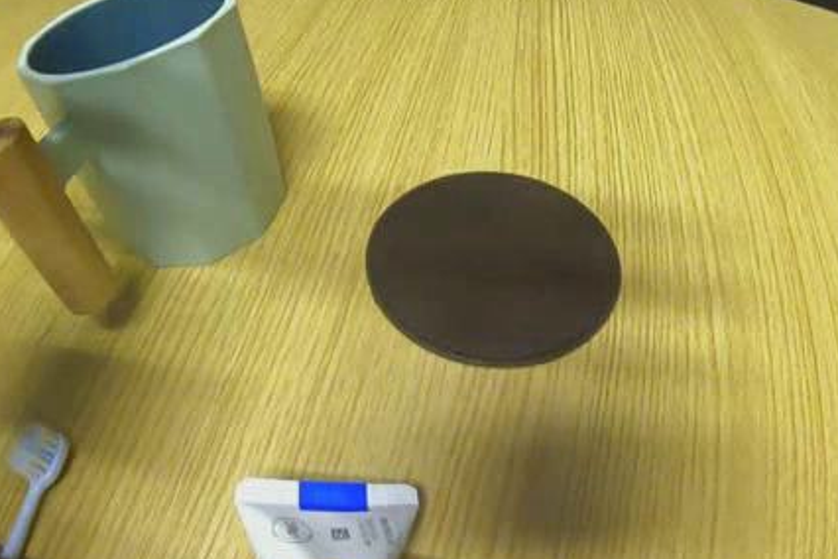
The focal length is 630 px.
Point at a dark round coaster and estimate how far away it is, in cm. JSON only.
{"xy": [494, 264], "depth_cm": 20.9}
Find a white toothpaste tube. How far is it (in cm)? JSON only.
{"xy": [329, 526], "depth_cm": 15.4}
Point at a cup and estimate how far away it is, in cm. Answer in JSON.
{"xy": [162, 87], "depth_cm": 16.0}
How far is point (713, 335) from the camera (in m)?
0.186
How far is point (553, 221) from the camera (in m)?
0.216
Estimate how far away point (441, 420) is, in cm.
18.5
